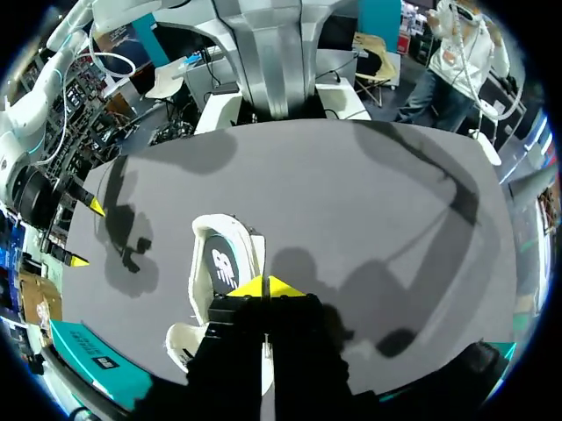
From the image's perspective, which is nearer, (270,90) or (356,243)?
(356,243)

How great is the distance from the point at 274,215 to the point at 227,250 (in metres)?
0.12

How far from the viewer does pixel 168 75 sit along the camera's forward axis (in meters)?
1.43

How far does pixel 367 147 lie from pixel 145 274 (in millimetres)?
554

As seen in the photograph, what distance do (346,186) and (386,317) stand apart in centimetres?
24.8

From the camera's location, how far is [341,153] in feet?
1.18

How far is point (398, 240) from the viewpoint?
0.899ft

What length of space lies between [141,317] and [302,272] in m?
0.35

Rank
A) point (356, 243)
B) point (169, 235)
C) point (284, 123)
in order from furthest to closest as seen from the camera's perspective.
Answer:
point (284, 123), point (169, 235), point (356, 243)

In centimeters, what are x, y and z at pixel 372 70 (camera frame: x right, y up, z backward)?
(96.8, 137.4, -125.1)

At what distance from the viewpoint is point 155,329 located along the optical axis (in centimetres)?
25.6

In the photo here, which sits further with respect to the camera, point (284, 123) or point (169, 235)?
point (284, 123)

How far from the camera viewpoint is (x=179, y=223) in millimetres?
344

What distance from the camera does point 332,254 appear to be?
0.934 feet

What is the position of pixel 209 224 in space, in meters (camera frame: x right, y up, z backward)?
(-0.076, -0.017, -0.207)

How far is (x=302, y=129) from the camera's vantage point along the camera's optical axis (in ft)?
1.31

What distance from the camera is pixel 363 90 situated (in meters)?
1.56

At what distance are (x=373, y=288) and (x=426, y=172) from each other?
29.3cm

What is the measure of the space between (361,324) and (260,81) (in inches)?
31.09

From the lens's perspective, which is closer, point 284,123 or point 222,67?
point 284,123

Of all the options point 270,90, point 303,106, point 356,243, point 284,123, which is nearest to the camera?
point 356,243

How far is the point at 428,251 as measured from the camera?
0.834 feet

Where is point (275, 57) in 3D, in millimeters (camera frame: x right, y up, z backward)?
(3, 509, -467)
